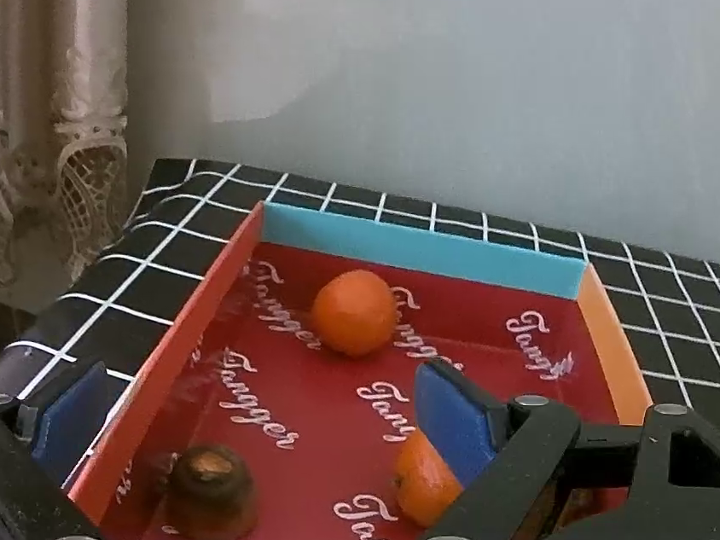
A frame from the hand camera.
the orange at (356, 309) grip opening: 38 millimetres
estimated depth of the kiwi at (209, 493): 187 millimetres
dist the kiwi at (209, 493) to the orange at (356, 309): 116 millimetres
